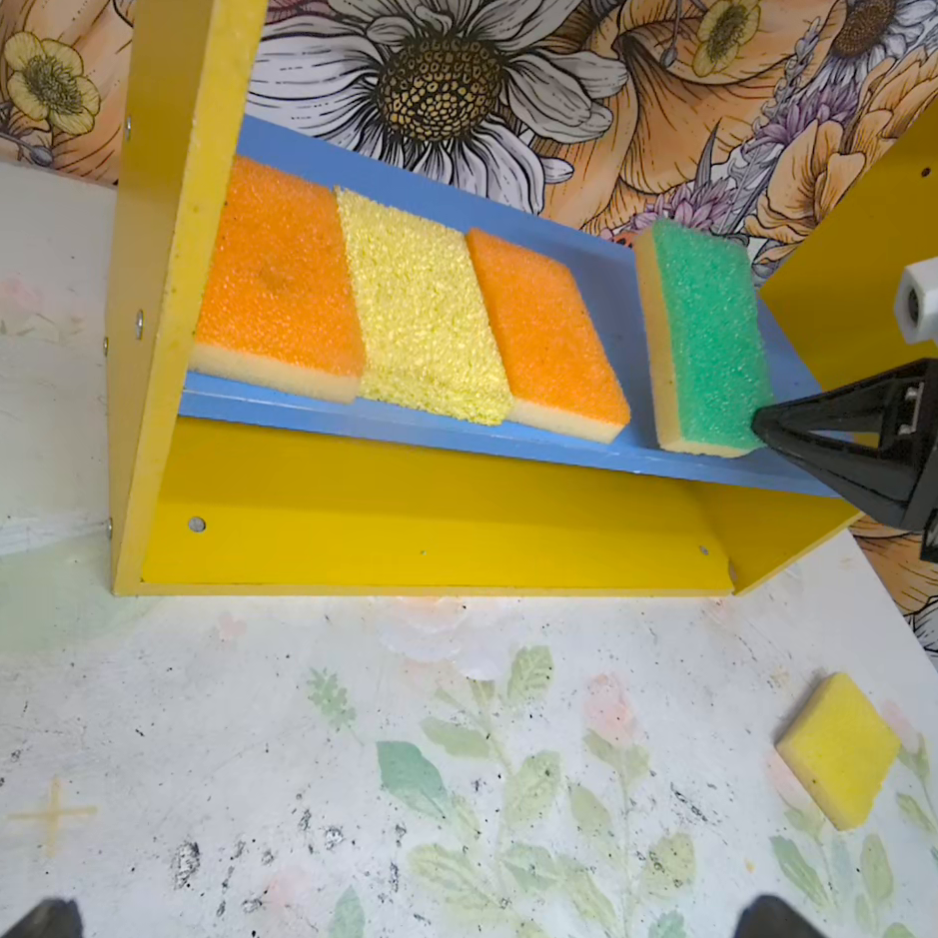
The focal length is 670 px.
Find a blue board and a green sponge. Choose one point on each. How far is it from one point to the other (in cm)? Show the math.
Blue board: pixel (516, 443), depth ~ 32.4 cm
Green sponge: pixel (709, 343), depth ~ 35.8 cm
Difference across the image ~ 12.1 cm
Depth difference = 35.8 - 32.4 = 3.4 cm
Total distance = sqrt(difference across the image**2 + depth difference**2) = sqrt(12.1**2 + 3.4**2) = 12.6 cm
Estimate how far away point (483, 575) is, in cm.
45.5
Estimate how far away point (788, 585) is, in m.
0.634
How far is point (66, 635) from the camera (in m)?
0.328
